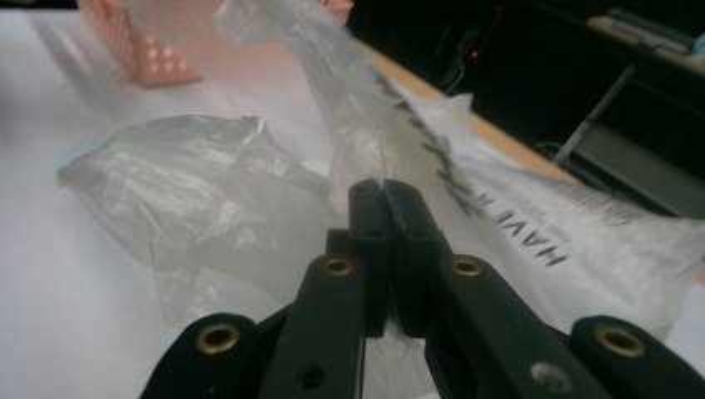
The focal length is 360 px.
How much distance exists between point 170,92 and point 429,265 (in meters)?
0.39

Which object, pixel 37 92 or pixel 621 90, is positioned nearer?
pixel 37 92

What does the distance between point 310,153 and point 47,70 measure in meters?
0.27

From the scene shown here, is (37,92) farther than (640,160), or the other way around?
(640,160)

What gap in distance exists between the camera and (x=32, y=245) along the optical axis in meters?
0.23

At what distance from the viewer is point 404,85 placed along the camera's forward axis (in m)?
0.57

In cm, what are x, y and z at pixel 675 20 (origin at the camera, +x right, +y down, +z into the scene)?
(112.9, -62.2, 125.6)

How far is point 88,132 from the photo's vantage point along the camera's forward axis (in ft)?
1.01

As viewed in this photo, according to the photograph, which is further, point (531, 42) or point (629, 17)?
point (531, 42)

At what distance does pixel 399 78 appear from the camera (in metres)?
0.59

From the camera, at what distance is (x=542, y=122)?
166.0 centimetres

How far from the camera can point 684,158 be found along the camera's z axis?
1336 mm

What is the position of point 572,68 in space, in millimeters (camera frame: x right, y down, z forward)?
(930, -548, 1510)

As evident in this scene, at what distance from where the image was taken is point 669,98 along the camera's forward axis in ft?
4.24

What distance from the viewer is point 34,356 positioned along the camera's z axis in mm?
183

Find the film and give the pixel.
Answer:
[207, 182]

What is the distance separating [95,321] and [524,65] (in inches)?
76.94

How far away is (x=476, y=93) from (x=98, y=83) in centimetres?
199.0
